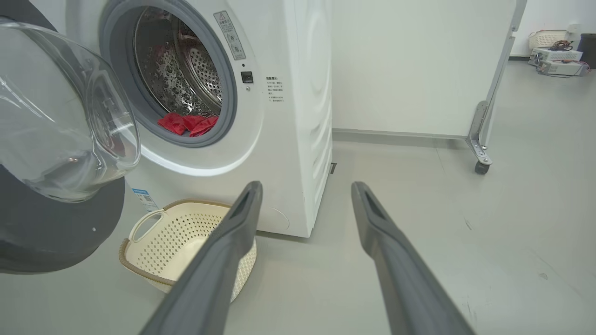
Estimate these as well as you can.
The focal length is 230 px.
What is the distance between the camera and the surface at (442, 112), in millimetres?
926 millimetres
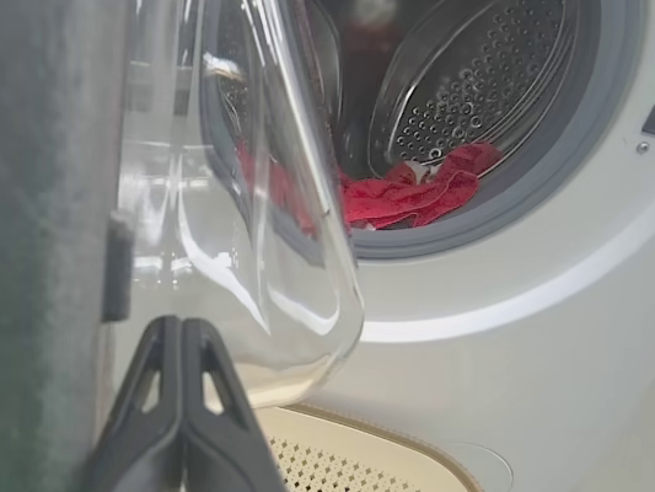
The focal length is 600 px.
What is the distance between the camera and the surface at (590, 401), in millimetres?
595 millimetres
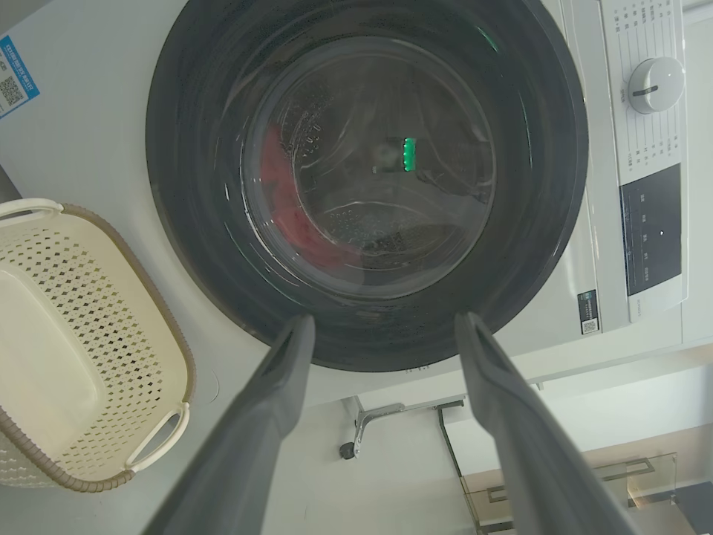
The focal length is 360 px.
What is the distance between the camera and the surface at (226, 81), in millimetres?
403 millimetres
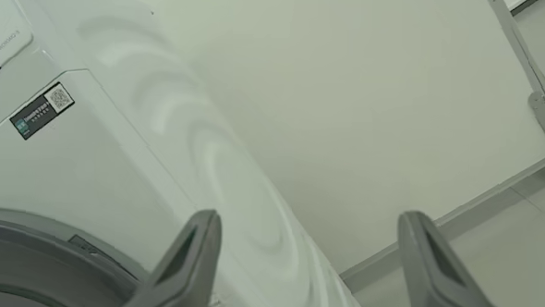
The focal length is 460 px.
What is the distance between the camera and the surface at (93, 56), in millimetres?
522 millimetres
